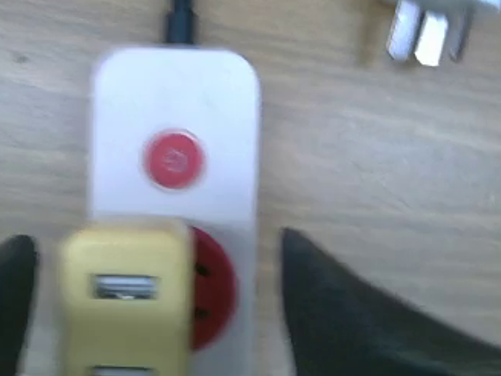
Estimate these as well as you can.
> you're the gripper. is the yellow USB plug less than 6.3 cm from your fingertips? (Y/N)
Y
